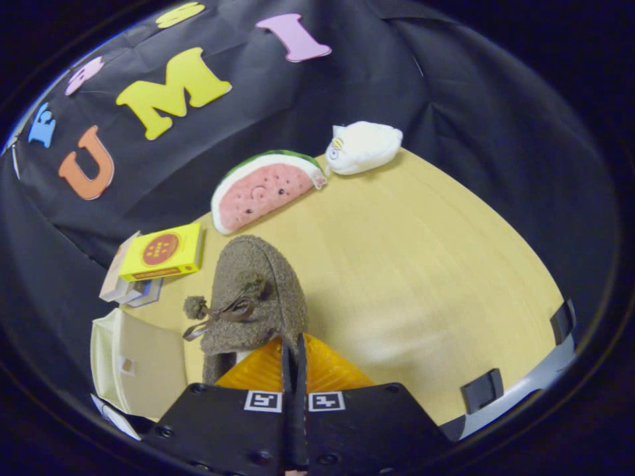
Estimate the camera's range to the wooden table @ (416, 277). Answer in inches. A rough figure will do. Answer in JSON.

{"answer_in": 11}

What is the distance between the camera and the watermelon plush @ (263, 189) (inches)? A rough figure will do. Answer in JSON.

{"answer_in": 18}

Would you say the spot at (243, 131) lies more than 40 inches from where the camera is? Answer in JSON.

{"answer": false}

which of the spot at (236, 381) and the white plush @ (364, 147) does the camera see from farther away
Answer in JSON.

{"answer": "white plush @ (364, 147)"}

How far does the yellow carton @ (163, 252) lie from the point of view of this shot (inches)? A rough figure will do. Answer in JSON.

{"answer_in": 18}

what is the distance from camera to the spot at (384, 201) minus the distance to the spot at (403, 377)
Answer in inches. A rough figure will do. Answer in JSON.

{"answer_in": 9}

